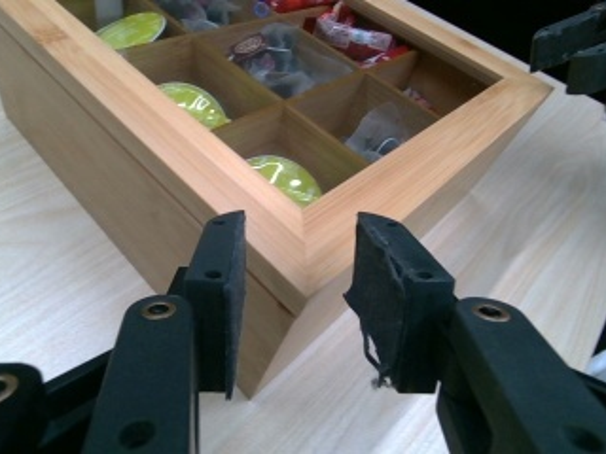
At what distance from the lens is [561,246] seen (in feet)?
0.988

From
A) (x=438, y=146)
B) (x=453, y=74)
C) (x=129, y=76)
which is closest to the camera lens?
(x=129, y=76)

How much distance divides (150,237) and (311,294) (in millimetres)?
91

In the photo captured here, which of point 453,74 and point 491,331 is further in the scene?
point 453,74

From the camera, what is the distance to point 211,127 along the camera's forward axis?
0.187 m

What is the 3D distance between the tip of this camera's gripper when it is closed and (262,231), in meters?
0.016

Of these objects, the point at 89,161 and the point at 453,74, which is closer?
the point at 89,161

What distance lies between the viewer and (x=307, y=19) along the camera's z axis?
0.273m

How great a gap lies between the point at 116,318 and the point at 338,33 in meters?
0.214

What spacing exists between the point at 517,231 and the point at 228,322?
0.277 metres

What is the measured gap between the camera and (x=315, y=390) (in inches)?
7.34

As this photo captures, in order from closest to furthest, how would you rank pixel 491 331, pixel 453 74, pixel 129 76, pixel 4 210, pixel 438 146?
pixel 491 331, pixel 129 76, pixel 438 146, pixel 4 210, pixel 453 74

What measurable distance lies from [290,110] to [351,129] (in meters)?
0.071

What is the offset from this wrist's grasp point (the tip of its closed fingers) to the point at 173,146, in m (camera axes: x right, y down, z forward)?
(-0.044, -0.035, 0.024)

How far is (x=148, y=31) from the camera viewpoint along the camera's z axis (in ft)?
0.677

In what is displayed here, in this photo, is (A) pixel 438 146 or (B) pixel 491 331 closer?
(B) pixel 491 331

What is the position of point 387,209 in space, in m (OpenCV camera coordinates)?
(0.028, -0.006, 0.144)

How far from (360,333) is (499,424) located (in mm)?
162

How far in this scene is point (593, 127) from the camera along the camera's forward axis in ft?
1.453

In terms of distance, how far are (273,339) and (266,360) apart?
0.018 m

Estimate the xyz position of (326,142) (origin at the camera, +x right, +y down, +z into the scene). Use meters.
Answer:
(0.010, -0.038, 0.186)

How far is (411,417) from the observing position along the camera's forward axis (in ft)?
0.627

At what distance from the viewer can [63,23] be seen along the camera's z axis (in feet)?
0.560

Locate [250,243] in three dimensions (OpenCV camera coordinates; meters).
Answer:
(-0.015, 0.005, 0.120)

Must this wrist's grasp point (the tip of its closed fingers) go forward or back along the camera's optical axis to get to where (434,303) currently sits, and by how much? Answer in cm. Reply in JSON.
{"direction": "back", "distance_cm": 4.1}

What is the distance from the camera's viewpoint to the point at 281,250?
0.394ft

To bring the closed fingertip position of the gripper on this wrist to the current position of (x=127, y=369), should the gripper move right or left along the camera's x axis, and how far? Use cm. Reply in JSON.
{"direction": "left", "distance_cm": 2.4}
